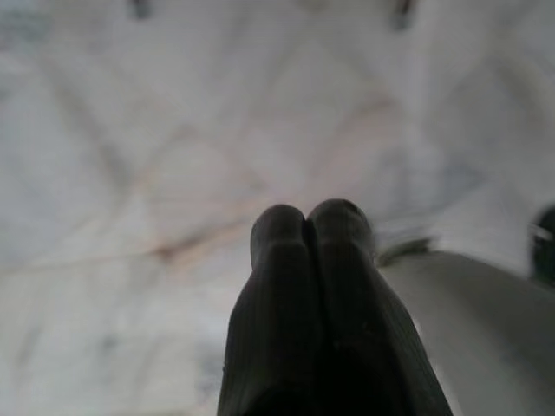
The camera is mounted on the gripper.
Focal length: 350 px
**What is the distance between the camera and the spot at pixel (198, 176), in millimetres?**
732 mm

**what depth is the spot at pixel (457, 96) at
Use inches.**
29.2 in

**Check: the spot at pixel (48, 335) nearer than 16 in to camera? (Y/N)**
N

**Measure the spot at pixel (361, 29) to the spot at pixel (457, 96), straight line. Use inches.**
9.5 in

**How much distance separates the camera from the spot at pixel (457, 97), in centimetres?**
74.0 cm

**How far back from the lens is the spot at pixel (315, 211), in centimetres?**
9.5 cm

